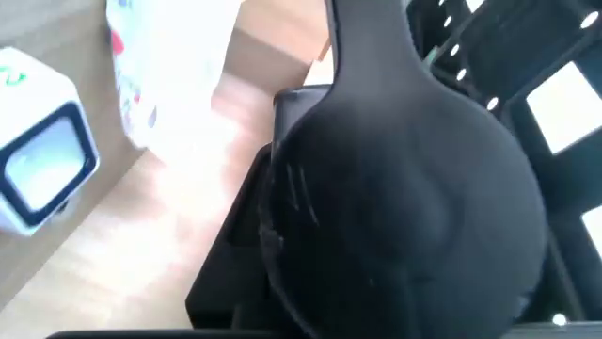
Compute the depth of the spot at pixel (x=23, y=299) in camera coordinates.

It's 380mm away.

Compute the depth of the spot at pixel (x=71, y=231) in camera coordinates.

It's 452mm away.

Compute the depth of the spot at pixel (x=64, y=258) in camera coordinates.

It's 425mm away.

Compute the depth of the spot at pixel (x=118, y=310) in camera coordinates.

It's 415mm away.

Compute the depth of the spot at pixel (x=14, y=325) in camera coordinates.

It's 364mm away.

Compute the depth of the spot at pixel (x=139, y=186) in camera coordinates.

It's 539mm away.

